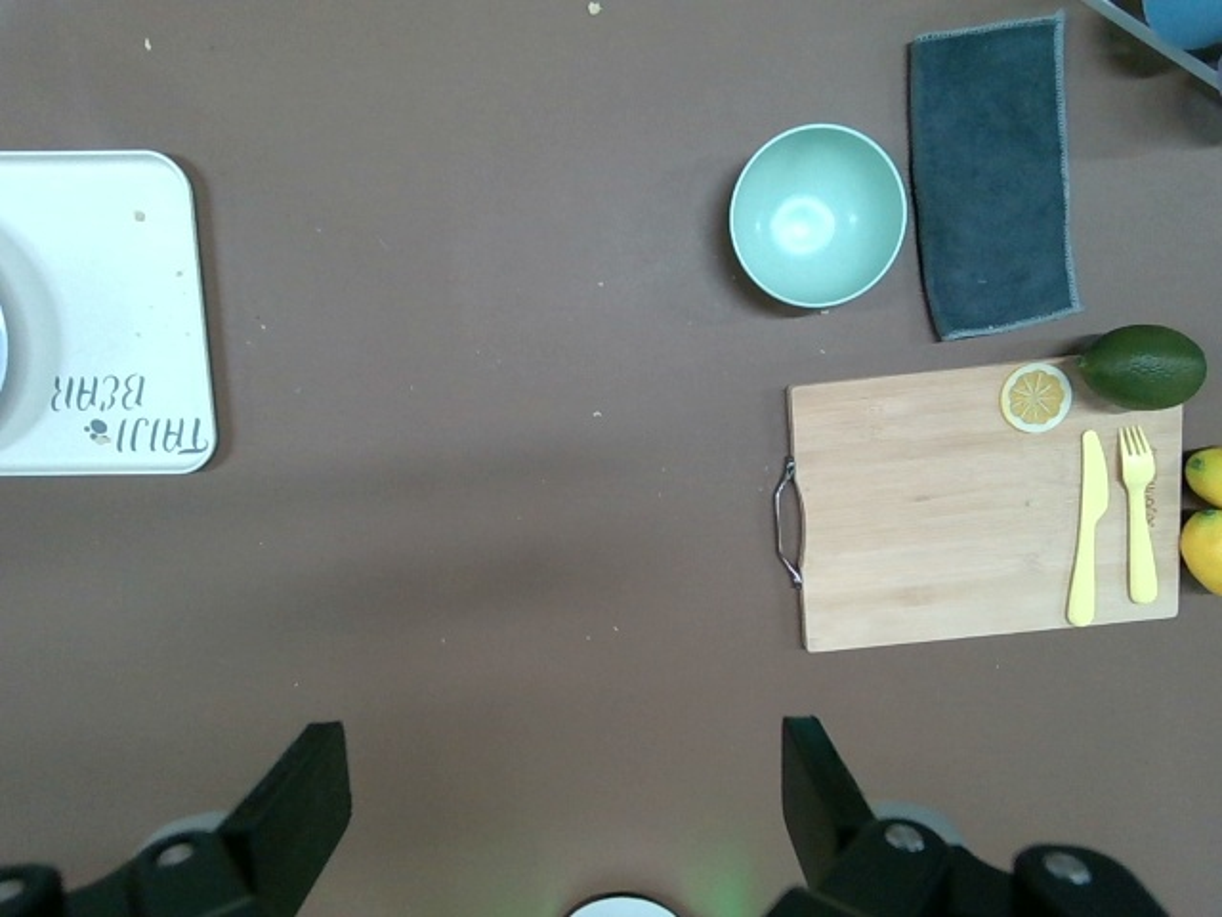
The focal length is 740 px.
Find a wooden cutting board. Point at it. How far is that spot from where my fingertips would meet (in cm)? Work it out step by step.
Where the fingertips would meet: at (566, 730), depth ≈ 16.4 cm
Wooden cutting board: at (936, 518), depth ≈ 63.4 cm
Forward = object depth - fingertip depth = 63.4 - 16.4 = 47.0 cm
Right of the fingertips ≈ 28.8 cm
Down from the fingertips ≈ -1.0 cm
Total distance = sqrt(forward^2 + right^2 + down^2) = sqrt(47.0^2 + 28.8^2 + (-1.0)^2) = 55.1 cm
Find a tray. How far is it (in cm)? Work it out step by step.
Location: (115, 306)
Opposite edges: (108, 151), (108, 474)
Apparent size = 474 - 151 = 323 px
Actual size ≈ 27.0 cm
Distance = focal length * actual size / apparent size = 740 * 27.0 / 323 = 61.9 cm
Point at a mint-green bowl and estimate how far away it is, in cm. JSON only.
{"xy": [816, 216], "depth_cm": 58.9}
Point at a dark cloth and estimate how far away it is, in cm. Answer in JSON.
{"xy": [991, 172], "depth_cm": 59.1}
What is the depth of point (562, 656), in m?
0.668
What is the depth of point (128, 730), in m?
0.688
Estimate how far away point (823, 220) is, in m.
0.589
